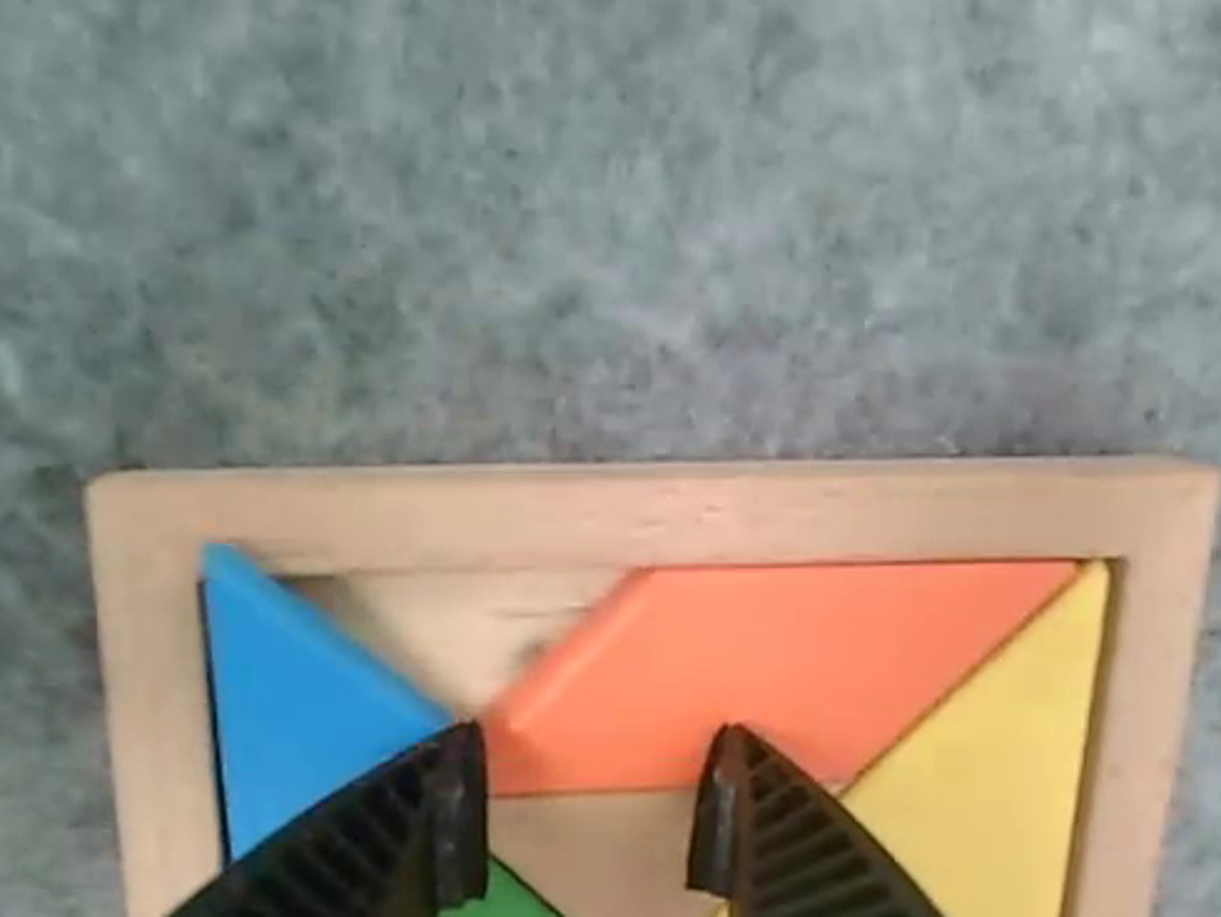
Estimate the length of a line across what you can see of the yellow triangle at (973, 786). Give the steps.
Real size ≈ 2.5 cm
Opposite edges: (869, 772), (1074, 801)
Apparent size = √((1074 − 869)² + (801 − 772)²) = 207 px
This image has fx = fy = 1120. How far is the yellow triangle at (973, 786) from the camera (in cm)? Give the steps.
Depth = focal length × real size / apparent size = 1120 × 2.5 / 207 = 13.5 cm
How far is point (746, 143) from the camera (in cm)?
11.5
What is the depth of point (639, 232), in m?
0.116
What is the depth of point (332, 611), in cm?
12.3
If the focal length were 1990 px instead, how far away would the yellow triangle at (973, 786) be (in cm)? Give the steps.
Depth = focal length × real size / apparent size = 1990 × 2.5 / 207 = 24.0 cm
